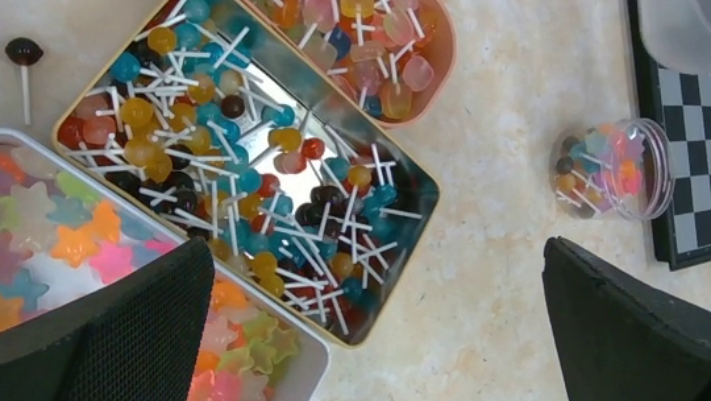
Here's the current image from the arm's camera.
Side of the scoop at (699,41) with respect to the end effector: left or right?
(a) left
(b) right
(b) right
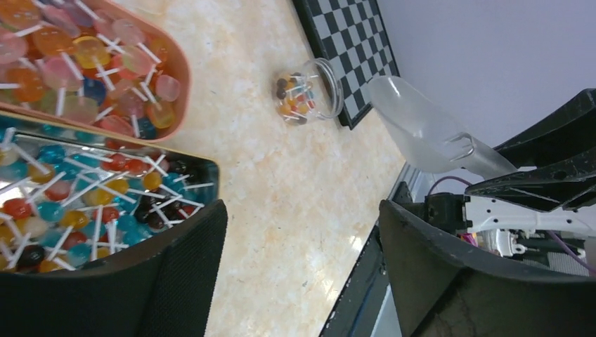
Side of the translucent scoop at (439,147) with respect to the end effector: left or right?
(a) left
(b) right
(b) right
